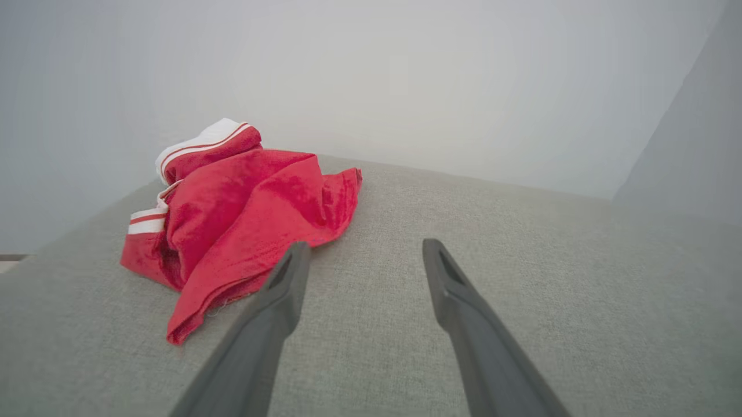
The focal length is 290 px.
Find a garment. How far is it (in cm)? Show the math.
Location: (251, 200)
Edges: (135, 272), (309, 154)
Size in pixels = sqrt((309 - 135)**2 + (272 - 154)**2) = 210 px
True size ~ 19.1 cm
Distance from the camera = focal length * true size / size in pixels = 290 * 19.1 / 210 = 26.4 cm
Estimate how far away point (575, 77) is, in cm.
58.5
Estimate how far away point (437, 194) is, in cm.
40.6
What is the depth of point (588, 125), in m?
0.630
